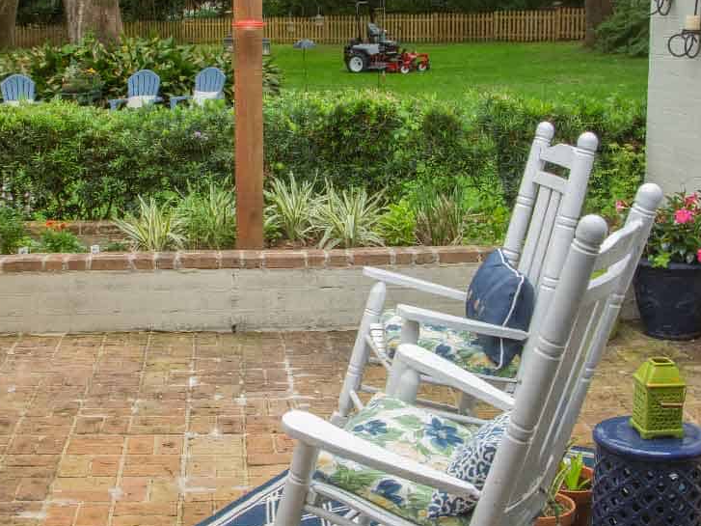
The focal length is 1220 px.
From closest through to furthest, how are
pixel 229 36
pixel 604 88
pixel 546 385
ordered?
1. pixel 546 385
2. pixel 604 88
3. pixel 229 36

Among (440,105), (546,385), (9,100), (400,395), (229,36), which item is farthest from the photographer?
(229,36)

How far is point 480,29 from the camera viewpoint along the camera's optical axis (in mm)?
23167

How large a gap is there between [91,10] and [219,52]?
1627mm

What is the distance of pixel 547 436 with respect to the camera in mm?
2906

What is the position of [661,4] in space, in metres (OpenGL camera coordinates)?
(1.67, 1.40, -6.69)

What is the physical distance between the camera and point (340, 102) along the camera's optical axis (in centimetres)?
696

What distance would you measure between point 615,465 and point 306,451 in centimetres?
91

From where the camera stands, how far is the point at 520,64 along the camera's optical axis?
20126mm

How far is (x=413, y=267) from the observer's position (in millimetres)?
5879

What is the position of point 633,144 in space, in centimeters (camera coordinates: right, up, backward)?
(166, 71, -739)

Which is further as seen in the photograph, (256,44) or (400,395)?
(256,44)

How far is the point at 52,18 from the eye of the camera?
2375cm

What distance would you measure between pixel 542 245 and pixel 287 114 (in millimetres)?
3156

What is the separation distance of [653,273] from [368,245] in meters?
1.37

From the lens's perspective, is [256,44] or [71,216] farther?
[71,216]

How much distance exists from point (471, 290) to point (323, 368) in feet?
4.72

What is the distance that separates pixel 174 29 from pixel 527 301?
19601mm

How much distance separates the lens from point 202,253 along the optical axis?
5929 millimetres

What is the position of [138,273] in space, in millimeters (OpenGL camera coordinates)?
(-1021, -50, -5819)

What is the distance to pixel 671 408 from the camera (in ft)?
10.6

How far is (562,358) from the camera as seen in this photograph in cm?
264

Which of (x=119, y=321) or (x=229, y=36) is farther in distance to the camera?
(x=229, y=36)
